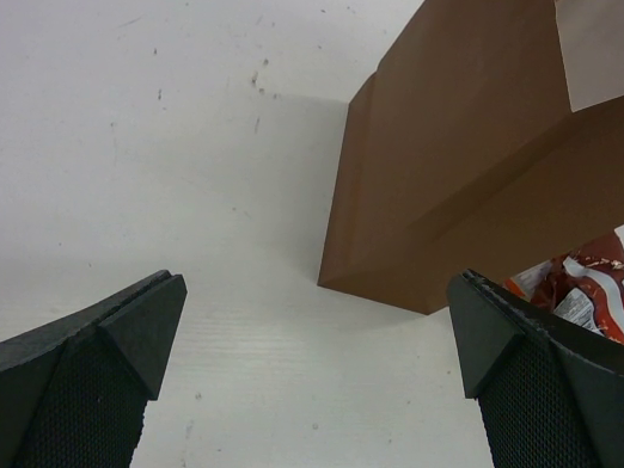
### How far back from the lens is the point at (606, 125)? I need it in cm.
The depth of the point at (606, 125) is 19 cm.

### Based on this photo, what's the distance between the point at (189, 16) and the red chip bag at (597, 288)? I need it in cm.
As the crow flies, the point at (189, 16) to the red chip bag at (597, 288) is 47 cm.

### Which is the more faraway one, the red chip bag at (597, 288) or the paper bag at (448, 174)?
Of the red chip bag at (597, 288) and the paper bag at (448, 174), the more distant from the viewpoint is the red chip bag.

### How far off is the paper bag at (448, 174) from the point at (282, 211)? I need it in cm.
The estimated distance from the paper bag at (448, 174) to the point at (282, 211) is 20 cm.

